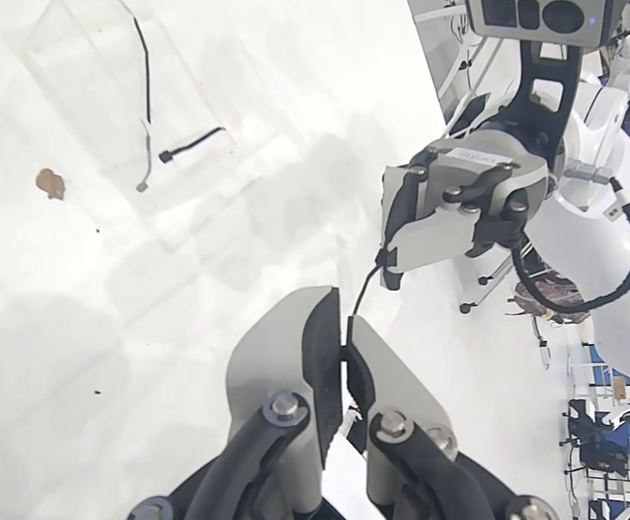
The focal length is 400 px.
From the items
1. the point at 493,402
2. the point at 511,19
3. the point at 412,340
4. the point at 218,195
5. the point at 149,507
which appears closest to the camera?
the point at 149,507

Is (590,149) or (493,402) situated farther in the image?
(493,402)

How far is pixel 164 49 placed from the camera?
0.254 meters

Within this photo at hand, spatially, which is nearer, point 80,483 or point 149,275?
point 80,483

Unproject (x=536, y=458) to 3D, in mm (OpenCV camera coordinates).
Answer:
(2001, 1779, 3174)

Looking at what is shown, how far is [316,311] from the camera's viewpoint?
114mm

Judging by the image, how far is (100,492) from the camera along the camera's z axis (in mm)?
171

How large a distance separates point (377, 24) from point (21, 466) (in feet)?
1.760

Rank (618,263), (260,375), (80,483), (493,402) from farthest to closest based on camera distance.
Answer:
(493,402) > (618,263) > (80,483) > (260,375)

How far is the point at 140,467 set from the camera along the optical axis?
0.187 meters

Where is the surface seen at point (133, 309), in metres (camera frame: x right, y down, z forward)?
(-0.093, 0.025, 0.205)

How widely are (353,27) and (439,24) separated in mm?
2686

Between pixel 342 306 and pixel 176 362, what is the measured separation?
0.545 feet

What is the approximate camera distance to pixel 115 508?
17.3 cm

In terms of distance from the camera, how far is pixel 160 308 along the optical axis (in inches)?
8.51

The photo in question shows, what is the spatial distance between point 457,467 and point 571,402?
5436mm

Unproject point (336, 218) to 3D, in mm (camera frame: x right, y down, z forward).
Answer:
(20, -36, 361)

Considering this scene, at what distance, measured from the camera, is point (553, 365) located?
3952 millimetres

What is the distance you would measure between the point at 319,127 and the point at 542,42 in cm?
19.3

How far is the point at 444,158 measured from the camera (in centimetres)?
23.0

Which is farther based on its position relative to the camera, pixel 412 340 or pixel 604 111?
pixel 412 340

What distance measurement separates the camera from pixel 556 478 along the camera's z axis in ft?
11.640

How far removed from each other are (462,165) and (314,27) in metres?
0.243
